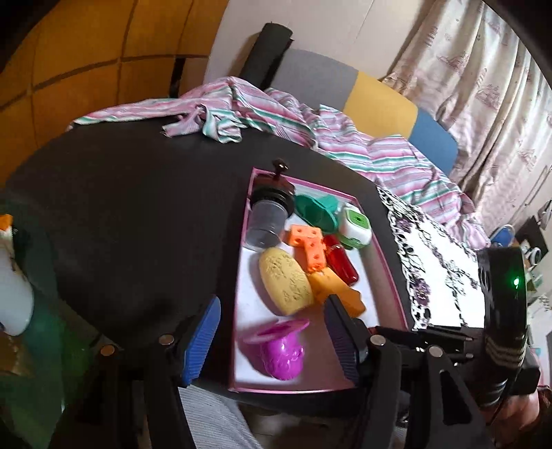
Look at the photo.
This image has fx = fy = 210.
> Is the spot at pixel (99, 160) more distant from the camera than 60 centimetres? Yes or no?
no
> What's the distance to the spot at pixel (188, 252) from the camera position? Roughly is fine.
22 centimetres
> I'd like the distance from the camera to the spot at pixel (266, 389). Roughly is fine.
15 centimetres
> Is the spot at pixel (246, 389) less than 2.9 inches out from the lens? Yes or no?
no
